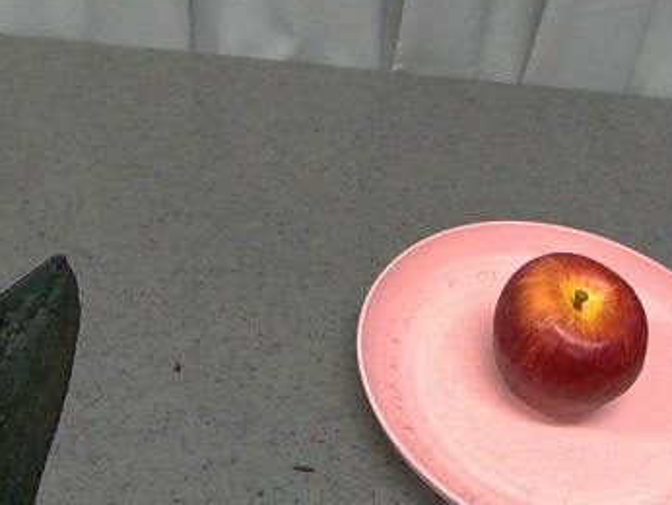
1. Is the apple narrow enough for a 5.2 inches grip?
yes
2. State which way the apple must move sideways for it to be horizontally centred in the photo.
left
3. Should the plate at (655, 476) go down or up in the frame in order to reach the apple?
up
